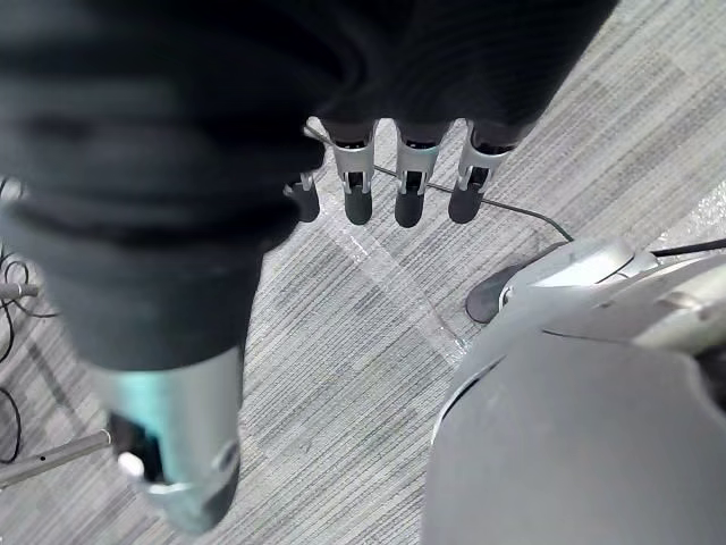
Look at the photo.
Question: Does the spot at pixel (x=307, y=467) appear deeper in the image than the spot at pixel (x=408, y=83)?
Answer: yes

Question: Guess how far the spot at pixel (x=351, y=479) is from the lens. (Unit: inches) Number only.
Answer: 24.6

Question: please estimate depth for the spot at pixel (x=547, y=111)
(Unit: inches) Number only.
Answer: 20.8

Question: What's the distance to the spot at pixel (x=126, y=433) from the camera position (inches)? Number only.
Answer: 2.5

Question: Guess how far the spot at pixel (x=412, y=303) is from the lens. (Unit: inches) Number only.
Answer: 23.5

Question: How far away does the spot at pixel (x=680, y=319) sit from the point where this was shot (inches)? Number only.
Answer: 3.6

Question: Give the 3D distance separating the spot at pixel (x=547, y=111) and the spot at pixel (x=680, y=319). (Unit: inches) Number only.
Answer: 21.9

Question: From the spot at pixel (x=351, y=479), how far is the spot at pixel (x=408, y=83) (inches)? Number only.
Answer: 26.8

